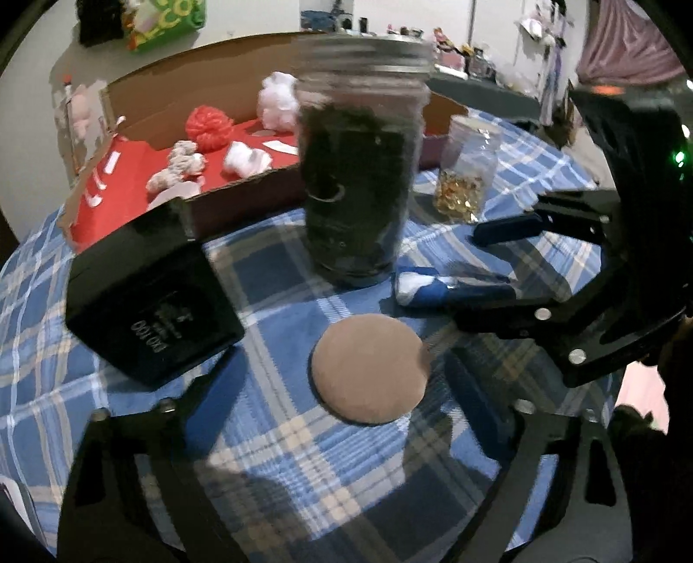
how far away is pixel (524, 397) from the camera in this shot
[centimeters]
Maybe 10.7cm.

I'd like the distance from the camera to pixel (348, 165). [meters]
0.097m, roughly.

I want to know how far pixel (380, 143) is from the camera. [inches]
Estimated at 3.5in.

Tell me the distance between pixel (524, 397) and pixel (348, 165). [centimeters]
roughly 14.3cm

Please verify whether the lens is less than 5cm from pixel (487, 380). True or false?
false

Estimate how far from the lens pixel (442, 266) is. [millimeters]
Estimated at 165mm.

